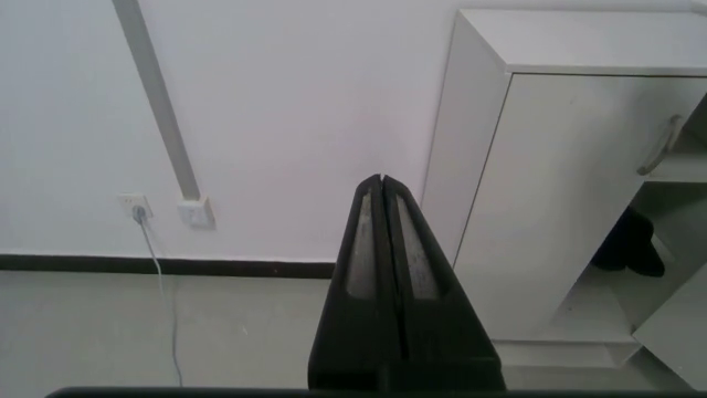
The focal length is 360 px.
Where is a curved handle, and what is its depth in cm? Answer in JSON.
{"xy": [674, 128], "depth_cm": 40.1}
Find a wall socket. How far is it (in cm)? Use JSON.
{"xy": [130, 199], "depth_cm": 81.8}
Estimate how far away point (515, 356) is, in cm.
82.6
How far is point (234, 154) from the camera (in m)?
0.731
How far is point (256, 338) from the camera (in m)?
0.868
